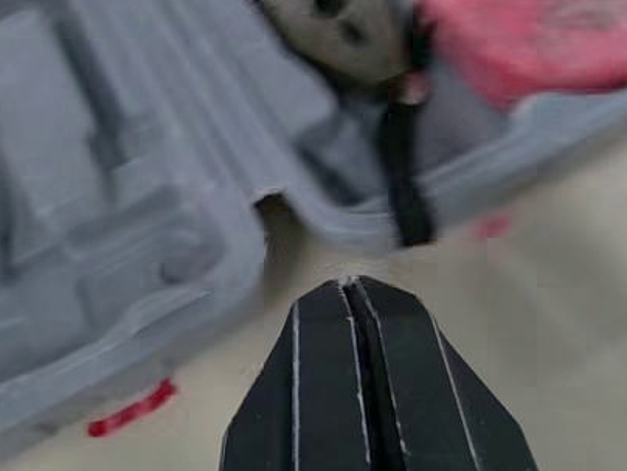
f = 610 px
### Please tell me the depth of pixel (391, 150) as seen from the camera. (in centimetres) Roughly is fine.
roughly 13 cm

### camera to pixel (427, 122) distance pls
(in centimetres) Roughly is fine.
roughly 14 cm

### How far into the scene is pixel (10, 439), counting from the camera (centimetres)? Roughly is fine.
roughly 10 cm

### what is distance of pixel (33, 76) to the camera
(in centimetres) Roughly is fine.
roughly 15 cm

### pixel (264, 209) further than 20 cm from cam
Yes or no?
no

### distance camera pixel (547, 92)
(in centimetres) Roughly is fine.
roughly 13 cm

